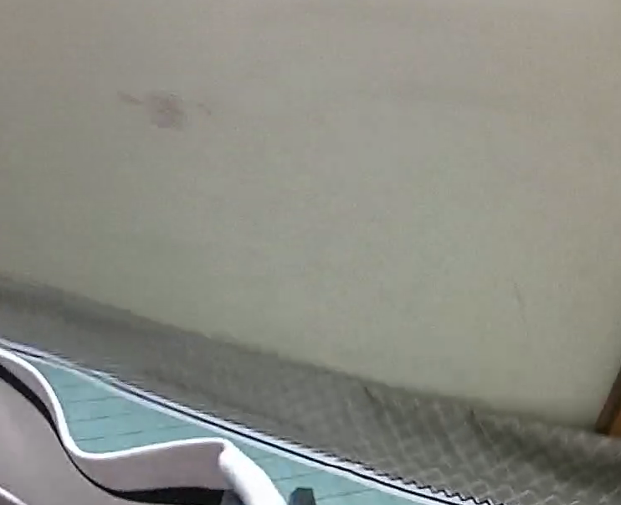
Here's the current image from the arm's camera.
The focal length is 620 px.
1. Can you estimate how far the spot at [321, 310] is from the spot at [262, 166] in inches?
3.8
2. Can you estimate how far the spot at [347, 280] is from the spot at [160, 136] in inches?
6.6
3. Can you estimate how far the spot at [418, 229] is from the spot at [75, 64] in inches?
11.7
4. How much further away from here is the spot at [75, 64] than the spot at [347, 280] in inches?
2.9
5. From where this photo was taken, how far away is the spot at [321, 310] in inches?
15.4
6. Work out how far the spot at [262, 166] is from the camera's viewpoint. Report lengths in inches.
15.2
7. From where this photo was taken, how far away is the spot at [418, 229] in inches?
13.5
